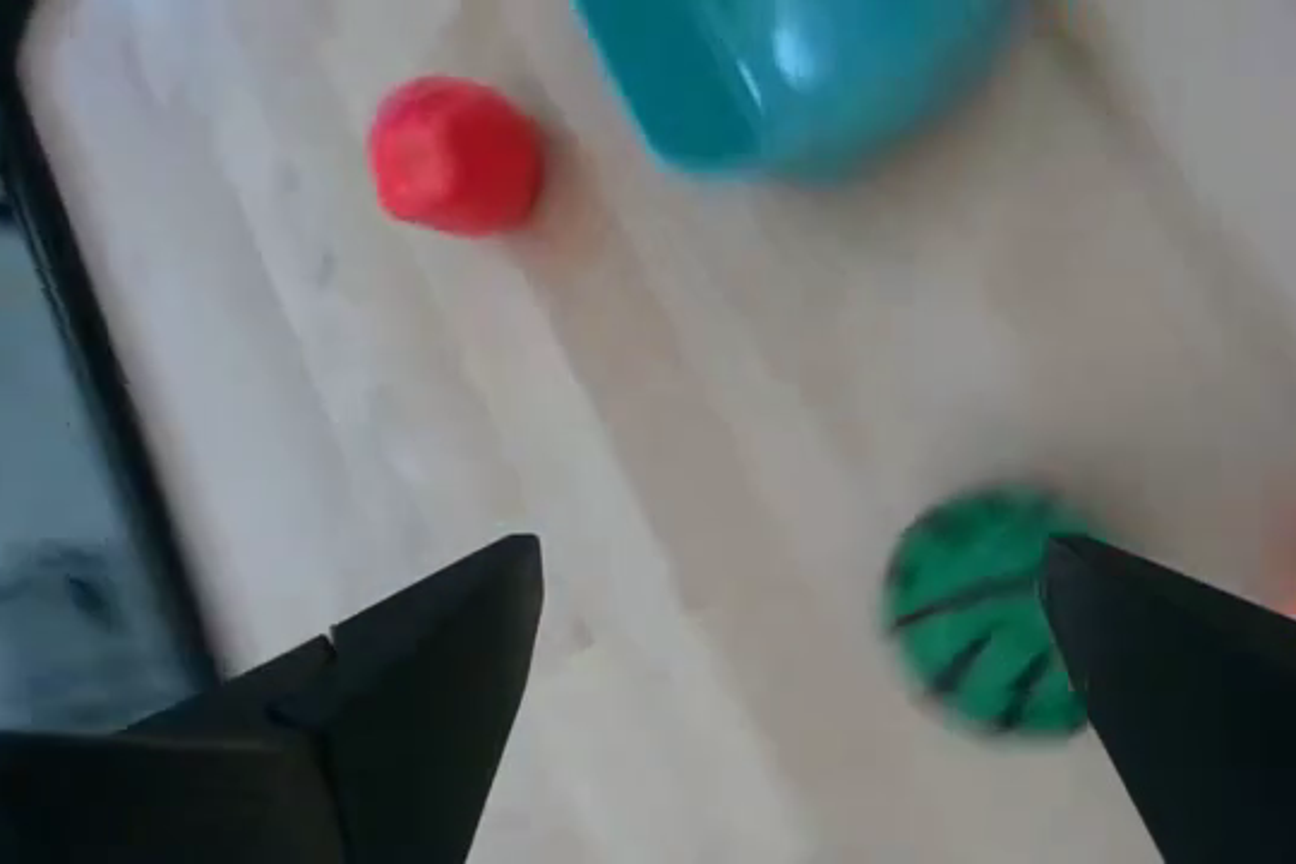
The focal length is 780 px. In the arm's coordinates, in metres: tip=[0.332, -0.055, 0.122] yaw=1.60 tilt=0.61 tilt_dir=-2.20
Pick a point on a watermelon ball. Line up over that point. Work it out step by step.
Watermelon ball: pixel (992, 642)
Where the gripper would land: (943, 523)
Gap right in the image: about 0.013 m
Gap up in the image: about -0.024 m
Image right, in the arm's axes = (cos(yaw), sin(yaw)) = (cos(1.60), sin(1.60)) = (-0.029, 1.000)
Image up, in the arm's axes = (-sin(yaw), cos(yaw)) = (-1.000, -0.029)
Move = gap right * image right + gap up * image up = 0.013 * (-0.029, 1.000) + (-0.024) * (-1.000, -0.029) = (0.024, 0.014) m
New position = tip + move = (0.332, -0.055) + (0.024, 0.014) = (0.356, -0.041) m
Distance to move = sqrt(0.024^2 + 0.014^2) = 0.028 m
Lined up before the move (within 0.02 m)? 0.028 >= 0.02, so no
